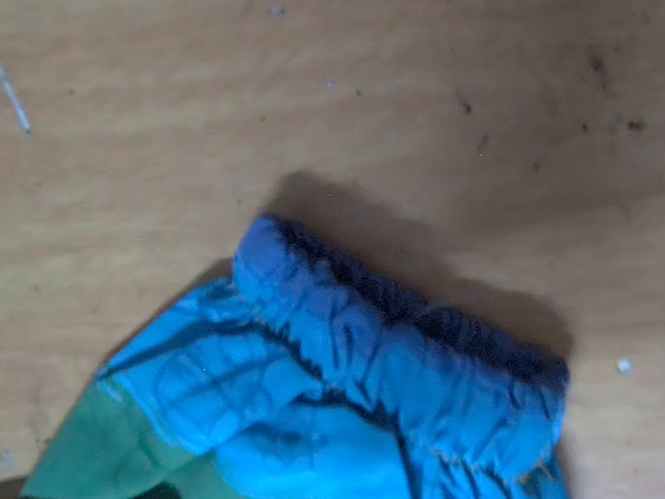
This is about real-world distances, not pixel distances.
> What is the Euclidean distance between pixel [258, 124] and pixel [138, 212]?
38 mm
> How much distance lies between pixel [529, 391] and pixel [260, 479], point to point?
69 mm
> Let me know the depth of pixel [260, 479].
131 mm
